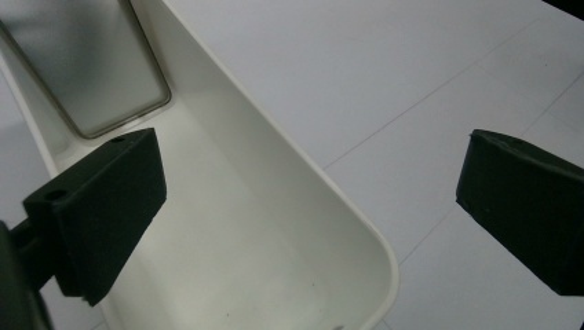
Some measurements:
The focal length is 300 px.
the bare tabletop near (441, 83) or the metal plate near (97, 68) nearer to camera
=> The metal plate sits closer.
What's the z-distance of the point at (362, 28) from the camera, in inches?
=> The camera is 14.6 inches from the point at (362, 28).
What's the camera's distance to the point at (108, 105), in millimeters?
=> The point at (108, 105) sits about 237 millimeters away.
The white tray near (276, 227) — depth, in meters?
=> Maybe 0.215 meters.
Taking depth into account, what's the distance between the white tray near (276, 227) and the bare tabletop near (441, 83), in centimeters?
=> It's about 25.3 centimeters.
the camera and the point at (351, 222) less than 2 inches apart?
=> no
